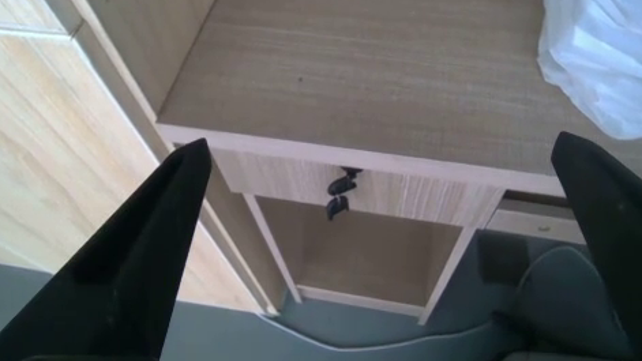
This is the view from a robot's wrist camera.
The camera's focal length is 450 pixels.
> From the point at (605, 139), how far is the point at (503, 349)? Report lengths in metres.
0.723 metres.
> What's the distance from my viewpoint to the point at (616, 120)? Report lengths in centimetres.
35.4 centimetres.
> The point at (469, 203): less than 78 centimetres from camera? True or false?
True.
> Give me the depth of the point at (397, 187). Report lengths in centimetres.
44.6 centimetres.
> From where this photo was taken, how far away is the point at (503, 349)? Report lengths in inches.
37.5 inches.
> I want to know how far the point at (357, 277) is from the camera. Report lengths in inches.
36.8 inches.
